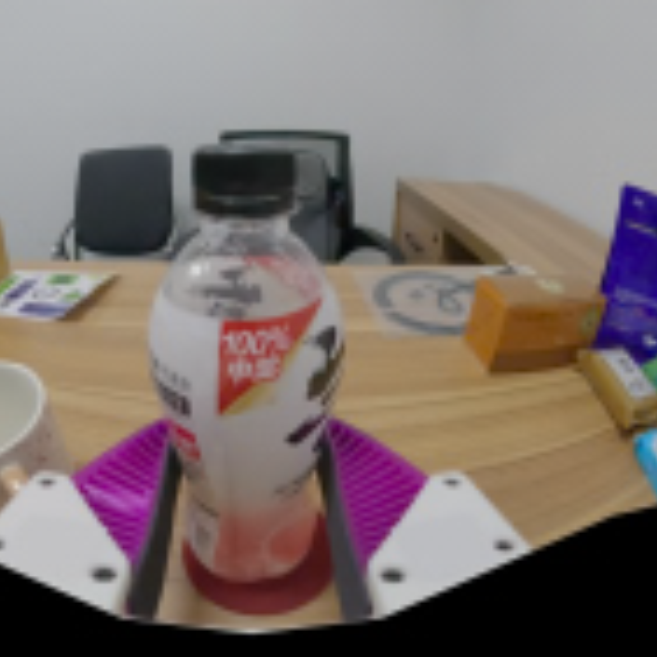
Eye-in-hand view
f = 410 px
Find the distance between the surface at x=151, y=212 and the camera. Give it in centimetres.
The camera is 125.2 centimetres from the surface at x=151, y=212.
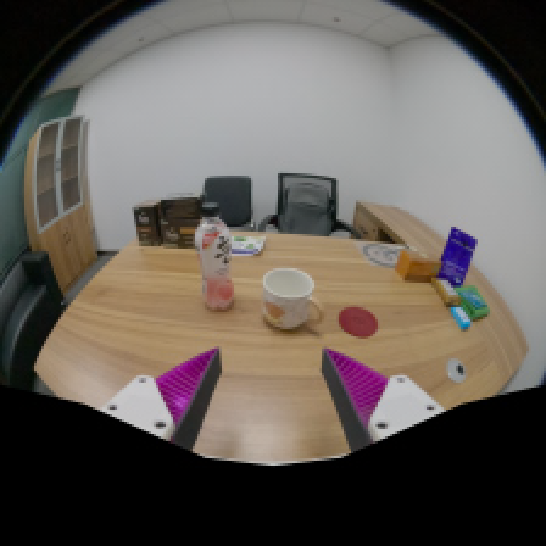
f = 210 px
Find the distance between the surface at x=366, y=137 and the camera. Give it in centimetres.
The camera is 144.8 centimetres from the surface at x=366, y=137.
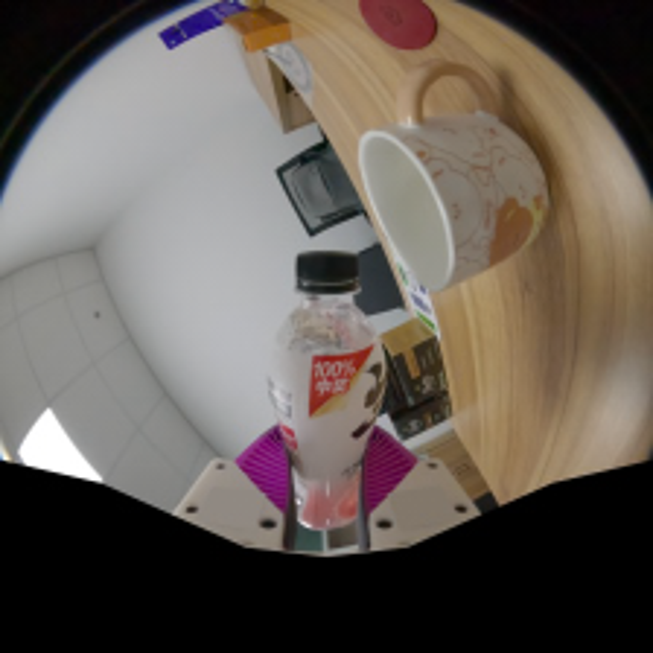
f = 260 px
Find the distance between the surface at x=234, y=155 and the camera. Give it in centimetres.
The camera is 133.3 centimetres from the surface at x=234, y=155.
